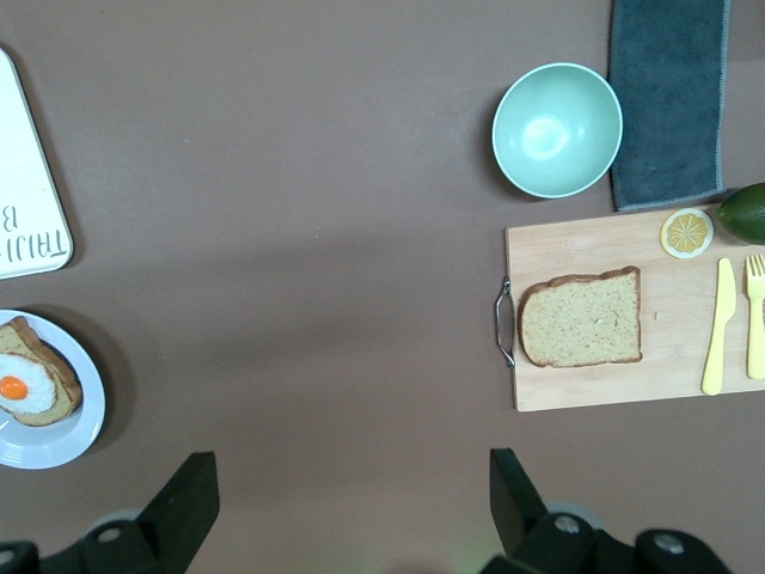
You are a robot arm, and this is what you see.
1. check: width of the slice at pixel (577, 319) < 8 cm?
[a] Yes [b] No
[b]
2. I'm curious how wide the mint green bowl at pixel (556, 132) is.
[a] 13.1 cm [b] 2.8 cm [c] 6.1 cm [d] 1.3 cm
[a]
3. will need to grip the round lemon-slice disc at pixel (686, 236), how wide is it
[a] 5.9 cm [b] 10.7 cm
[a]
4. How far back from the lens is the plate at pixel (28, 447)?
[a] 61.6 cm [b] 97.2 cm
[a]
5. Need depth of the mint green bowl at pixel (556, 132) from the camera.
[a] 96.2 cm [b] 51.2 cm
[b]
